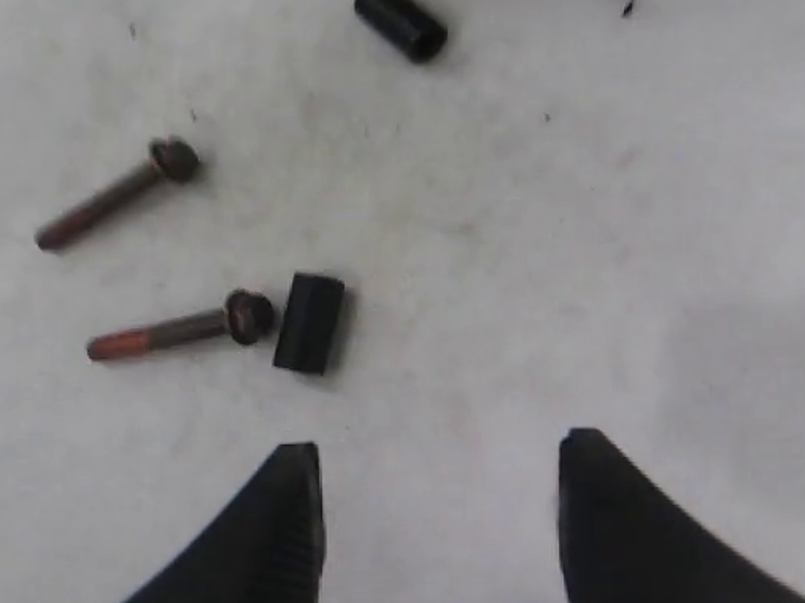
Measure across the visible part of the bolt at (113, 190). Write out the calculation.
Real size ≈ 5.7 cm
Edges: (42, 229), (192, 149)
Size in the image = √((192 − 42)² + (229 − 149)²) = 170 px
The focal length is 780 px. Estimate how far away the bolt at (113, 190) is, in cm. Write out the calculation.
Depth = focal length × real size ÷ size in the image = 780 × 5.7 ÷ 170 = 26.2 cm
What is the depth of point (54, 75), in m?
0.264
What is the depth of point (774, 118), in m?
0.207
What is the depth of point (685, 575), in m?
0.076
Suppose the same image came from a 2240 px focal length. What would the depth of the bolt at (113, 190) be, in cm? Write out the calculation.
Depth = focal length × real size ÷ size in the image = 2240 × 5.7 ÷ 170 = 75.1 cm
